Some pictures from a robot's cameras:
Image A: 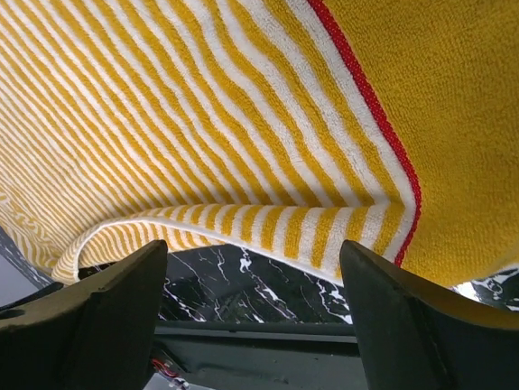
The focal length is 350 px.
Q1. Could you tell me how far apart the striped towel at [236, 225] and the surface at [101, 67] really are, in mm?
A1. 137 mm

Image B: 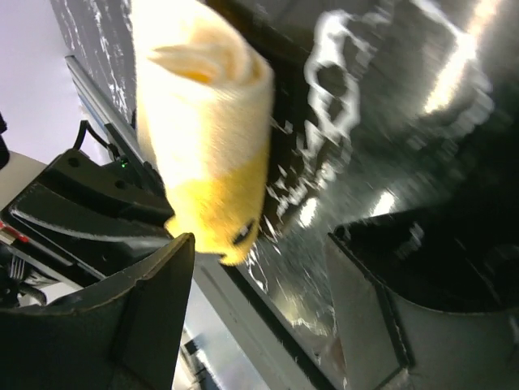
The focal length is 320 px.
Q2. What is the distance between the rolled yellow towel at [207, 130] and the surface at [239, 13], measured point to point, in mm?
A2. 55 mm

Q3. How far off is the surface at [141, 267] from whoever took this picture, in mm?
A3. 100 mm

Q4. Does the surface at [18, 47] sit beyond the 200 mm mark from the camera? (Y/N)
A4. Y

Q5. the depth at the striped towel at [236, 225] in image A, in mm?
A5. 224 mm

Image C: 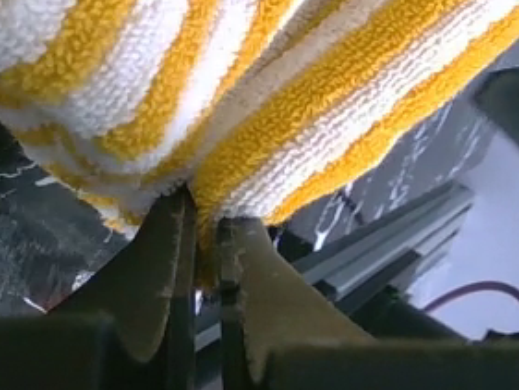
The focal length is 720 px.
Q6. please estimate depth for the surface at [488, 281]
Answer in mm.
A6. 743 mm

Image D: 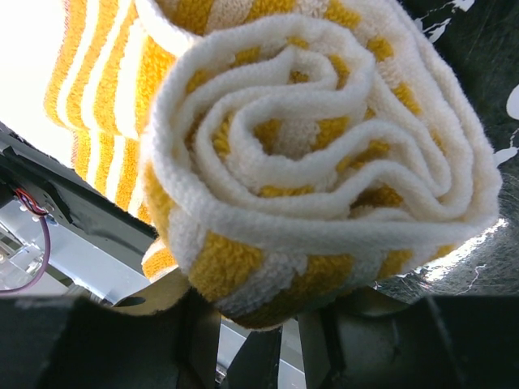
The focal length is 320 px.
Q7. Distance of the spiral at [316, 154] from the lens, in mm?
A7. 69 mm

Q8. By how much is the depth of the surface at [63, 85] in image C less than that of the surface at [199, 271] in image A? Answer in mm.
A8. 249 mm

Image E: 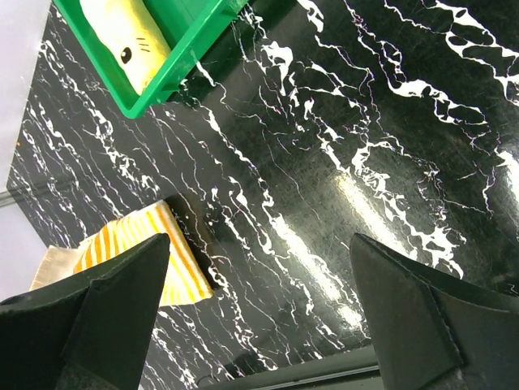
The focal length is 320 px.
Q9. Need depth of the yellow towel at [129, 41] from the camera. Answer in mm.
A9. 369 mm

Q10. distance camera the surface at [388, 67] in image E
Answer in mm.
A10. 292 mm

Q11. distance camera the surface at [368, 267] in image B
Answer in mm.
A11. 100 mm

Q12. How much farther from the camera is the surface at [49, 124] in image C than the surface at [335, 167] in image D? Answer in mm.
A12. 41 mm

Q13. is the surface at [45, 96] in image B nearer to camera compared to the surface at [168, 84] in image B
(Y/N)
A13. N

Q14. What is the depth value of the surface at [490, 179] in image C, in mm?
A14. 725 mm

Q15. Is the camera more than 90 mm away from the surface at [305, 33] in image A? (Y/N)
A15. Y

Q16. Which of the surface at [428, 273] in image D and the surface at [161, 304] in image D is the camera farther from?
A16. the surface at [428, 273] in image D

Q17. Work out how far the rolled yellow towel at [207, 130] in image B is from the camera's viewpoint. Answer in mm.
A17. 128 mm

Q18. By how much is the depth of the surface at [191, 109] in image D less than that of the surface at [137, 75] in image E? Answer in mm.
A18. 310 mm

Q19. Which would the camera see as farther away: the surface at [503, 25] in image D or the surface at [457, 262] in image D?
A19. the surface at [457, 262] in image D

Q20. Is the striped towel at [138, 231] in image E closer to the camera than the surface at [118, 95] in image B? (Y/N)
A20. N

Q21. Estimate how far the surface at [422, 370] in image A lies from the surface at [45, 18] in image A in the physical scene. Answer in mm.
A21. 280 mm

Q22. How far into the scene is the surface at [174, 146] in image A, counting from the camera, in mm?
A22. 245 mm

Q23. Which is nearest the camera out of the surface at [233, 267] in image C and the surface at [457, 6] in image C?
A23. the surface at [233, 267] in image C

